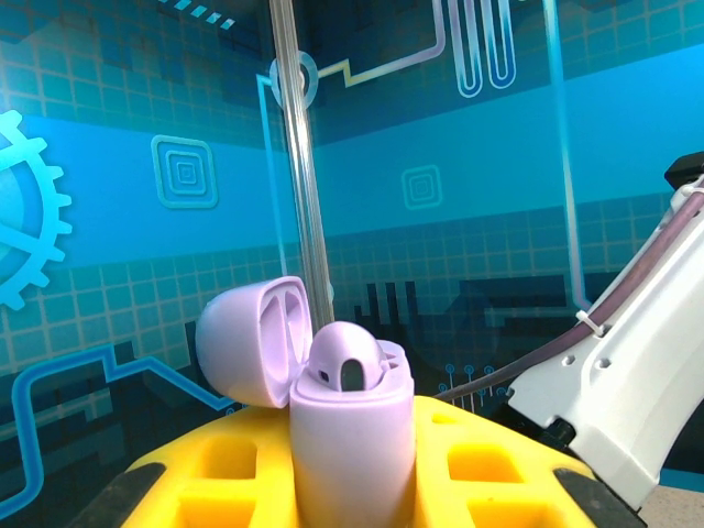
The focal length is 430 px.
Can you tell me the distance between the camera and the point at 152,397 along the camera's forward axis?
2.018ft

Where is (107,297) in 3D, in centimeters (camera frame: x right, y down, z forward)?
(-33.1, 4.6, 57.4)

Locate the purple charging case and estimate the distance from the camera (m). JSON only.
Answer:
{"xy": [352, 440], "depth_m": 0.063}

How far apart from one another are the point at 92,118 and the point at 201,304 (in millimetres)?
311

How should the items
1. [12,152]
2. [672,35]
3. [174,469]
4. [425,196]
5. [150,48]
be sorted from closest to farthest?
[174,469] → [12,152] → [672,35] → [150,48] → [425,196]

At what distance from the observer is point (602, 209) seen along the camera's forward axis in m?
0.644

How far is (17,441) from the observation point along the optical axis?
0.478 metres

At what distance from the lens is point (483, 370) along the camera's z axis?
30.41 inches

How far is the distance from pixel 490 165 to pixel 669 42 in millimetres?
280

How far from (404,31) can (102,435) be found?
2.615ft

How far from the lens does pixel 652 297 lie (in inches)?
8.45

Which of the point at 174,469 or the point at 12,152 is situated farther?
the point at 12,152

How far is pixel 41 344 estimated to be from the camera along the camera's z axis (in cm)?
50.6

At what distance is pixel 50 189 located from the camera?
52.7 centimetres

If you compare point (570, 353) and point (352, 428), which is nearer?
point (352, 428)

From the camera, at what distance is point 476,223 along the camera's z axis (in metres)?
0.746

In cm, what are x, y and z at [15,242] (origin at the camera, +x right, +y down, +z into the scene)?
(-39.2, -2.4, 49.4)

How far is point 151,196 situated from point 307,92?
1.372 ft
